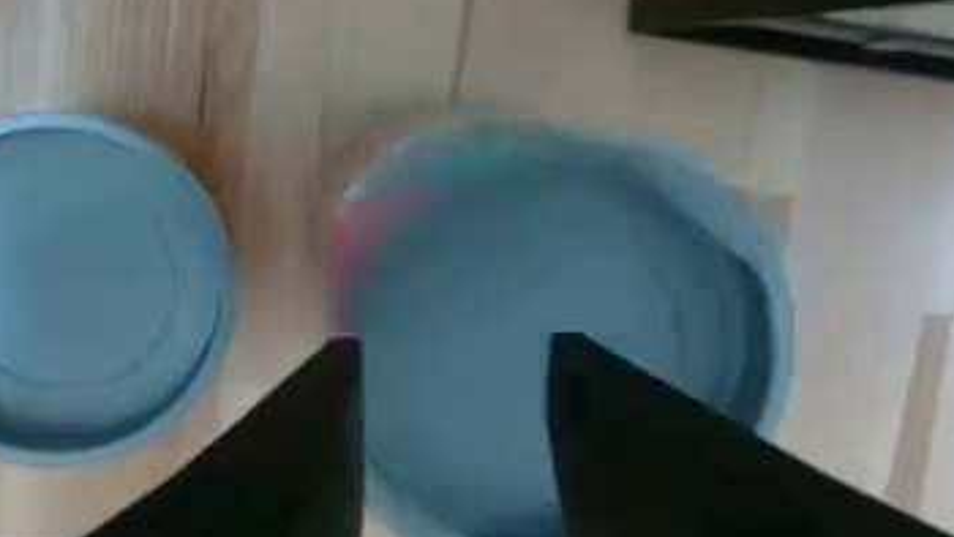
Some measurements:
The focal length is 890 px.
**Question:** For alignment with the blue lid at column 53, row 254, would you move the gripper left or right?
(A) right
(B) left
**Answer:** (B)

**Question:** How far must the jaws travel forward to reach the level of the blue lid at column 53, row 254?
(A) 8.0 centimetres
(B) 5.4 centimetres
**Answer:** (B)

